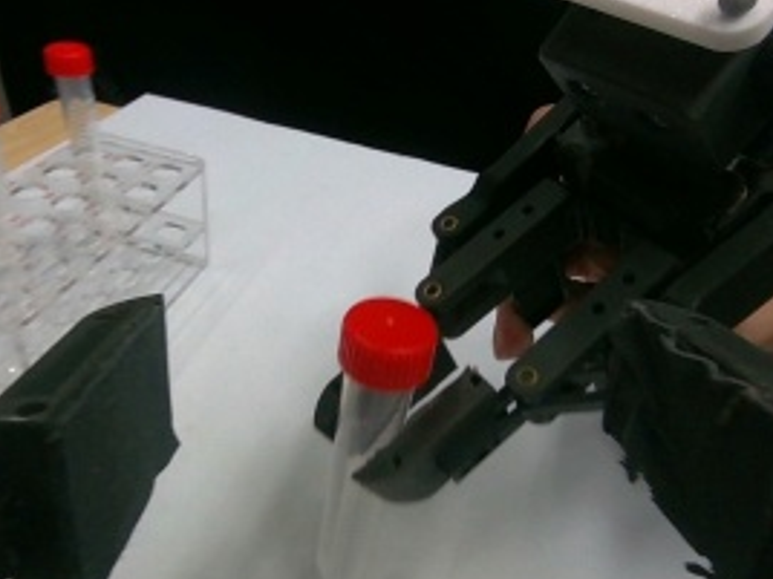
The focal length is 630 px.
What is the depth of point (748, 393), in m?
0.07
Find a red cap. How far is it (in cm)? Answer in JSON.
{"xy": [387, 332], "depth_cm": 13.6}
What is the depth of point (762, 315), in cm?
16.8
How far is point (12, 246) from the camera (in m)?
0.28
